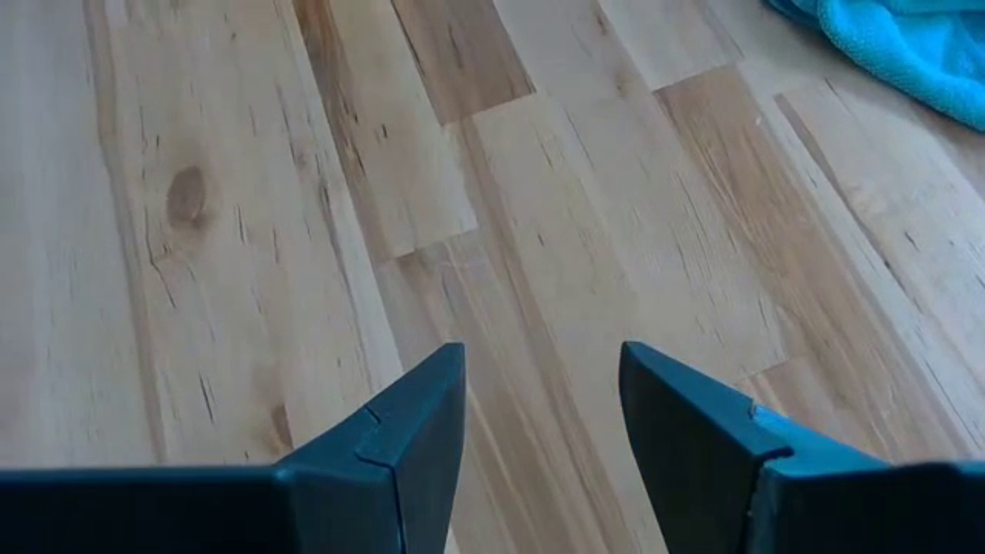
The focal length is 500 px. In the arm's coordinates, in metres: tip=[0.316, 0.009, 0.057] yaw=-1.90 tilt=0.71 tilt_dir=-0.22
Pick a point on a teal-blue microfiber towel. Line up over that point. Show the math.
Teal-blue microfiber towel: pixel (911, 39)
Spot straight below the gripper: (550, 396)
Gap right in the picture ≈ 0.149 m
Gap up in the picture ≈ 0.139 m
Picture right, in the arm's axes = (cos(yaw), sin(yaw)) = (cos(-1.90), sin(-1.90)) = (-0.323, -0.946)
Picture up, in the arm's axes = (-sin(yaw), cos(yaw)) = (0.946, -0.323)
Move = gap right · picture right + gap up · picture up = 0.149 · (-0.323, -0.946) + 0.139 · (0.946, -0.323) = (0.083, -0.186) m
New position = tip + move = (0.316, 0.009) + (0.083, -0.186) = (0.399, -0.177) m
Length of the move = √(0.083² + (-0.186)²) = 0.204 m
Lined up to begin with (within 0.02 m)? 0.204 ≥ 0.02, so no
